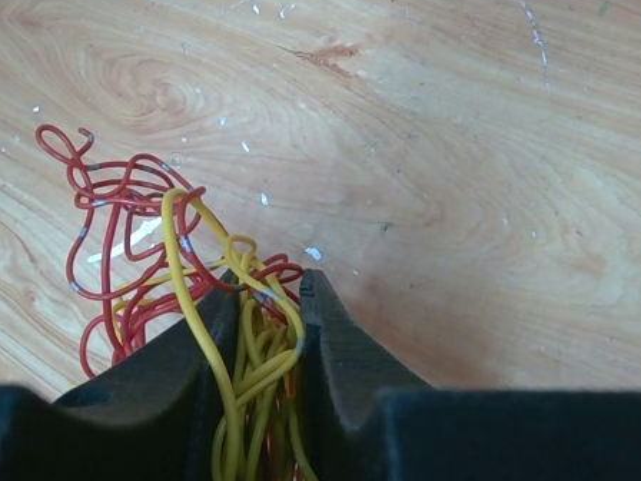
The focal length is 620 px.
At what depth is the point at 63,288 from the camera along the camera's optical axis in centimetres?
22.9

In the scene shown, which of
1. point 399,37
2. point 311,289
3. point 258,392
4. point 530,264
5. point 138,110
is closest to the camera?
point 258,392

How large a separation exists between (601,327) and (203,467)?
14.4 centimetres

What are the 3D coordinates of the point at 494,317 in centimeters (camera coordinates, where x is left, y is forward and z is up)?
(-5.3, 19.1, -2.3)

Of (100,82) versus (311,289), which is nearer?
(311,289)

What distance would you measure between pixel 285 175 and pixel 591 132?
0.100 metres

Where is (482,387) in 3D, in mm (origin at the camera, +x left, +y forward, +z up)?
(-49, 188, -44)

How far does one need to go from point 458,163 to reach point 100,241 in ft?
0.435

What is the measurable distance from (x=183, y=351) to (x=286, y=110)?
0.462 ft

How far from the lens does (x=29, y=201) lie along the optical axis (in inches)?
9.43

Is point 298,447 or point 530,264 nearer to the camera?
point 298,447

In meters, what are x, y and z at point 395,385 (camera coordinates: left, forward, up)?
(-0.009, 0.079, -0.018)

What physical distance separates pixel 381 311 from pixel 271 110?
0.267 ft

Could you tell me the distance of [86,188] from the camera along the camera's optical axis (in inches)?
8.85

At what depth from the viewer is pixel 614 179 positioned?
0.189 meters

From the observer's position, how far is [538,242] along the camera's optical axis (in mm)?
191

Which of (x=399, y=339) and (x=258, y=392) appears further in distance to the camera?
(x=399, y=339)

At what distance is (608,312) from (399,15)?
0.392 feet

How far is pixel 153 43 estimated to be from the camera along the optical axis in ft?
0.779

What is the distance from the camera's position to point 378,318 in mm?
199

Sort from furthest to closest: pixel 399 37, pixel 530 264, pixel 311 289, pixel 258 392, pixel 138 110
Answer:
pixel 138 110, pixel 399 37, pixel 530 264, pixel 311 289, pixel 258 392

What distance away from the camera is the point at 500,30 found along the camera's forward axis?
0.204 meters

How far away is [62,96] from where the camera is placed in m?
0.244
